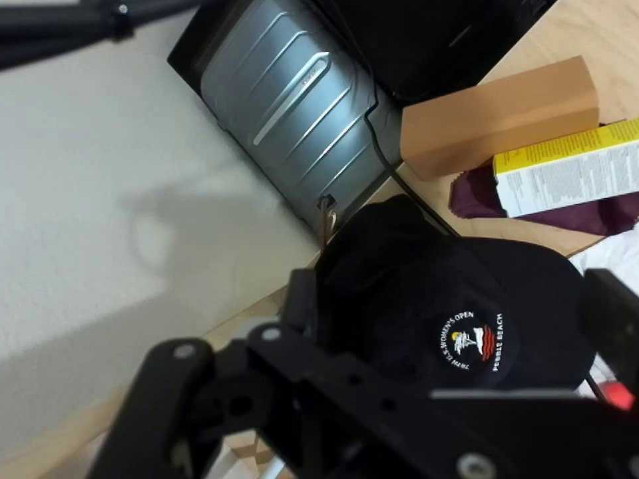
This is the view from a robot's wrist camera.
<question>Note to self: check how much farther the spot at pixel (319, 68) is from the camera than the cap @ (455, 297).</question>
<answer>roughly 664 mm</answer>
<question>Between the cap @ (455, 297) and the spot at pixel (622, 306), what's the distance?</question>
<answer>roughly 279 mm</answer>
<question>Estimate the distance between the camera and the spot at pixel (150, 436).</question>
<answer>roughly 86 mm</answer>
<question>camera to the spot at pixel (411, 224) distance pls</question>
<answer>roughly 438 mm</answer>
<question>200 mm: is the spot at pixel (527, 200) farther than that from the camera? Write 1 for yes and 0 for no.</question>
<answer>1</answer>
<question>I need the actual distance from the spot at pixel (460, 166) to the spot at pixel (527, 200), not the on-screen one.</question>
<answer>roughly 70 mm</answer>
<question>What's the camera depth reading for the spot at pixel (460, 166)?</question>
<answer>roughly 446 mm</answer>
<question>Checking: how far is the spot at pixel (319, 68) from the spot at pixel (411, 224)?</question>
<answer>roughly 731 mm</answer>
